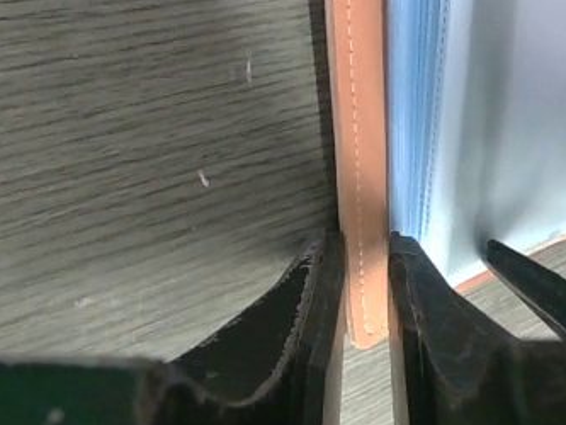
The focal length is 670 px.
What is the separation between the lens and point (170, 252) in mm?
137

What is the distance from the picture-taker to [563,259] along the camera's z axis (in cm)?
20.1

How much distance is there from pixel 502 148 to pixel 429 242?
0.028 metres

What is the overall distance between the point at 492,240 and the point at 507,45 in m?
0.051

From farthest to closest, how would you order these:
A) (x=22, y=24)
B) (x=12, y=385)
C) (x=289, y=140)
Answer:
(x=289, y=140) → (x=22, y=24) → (x=12, y=385)

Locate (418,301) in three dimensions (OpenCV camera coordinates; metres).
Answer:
(0.020, 0.013, 0.098)

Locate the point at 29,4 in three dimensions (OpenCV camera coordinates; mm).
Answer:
(-38, -31, 104)

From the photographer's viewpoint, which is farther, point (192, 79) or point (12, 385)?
point (192, 79)

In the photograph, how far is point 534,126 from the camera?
15.5 centimetres

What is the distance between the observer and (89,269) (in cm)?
13.1

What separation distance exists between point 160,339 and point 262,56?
63 millimetres

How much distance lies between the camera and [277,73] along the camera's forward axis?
0.416ft

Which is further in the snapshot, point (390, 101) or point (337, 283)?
point (390, 101)

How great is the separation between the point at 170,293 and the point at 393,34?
0.069 m

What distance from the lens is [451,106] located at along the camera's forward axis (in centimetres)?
14.2

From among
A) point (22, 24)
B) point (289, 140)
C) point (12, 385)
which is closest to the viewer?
point (12, 385)

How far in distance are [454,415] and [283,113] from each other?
9.2cm

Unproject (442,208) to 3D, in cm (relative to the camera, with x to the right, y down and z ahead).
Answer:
(3.8, -0.1, 15.5)

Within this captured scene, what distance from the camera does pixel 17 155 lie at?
0.376 ft

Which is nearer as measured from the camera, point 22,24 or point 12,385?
point 12,385

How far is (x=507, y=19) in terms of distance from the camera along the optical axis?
0.137 m

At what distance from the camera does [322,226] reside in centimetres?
15.1

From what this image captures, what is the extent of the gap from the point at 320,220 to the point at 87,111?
0.056 metres
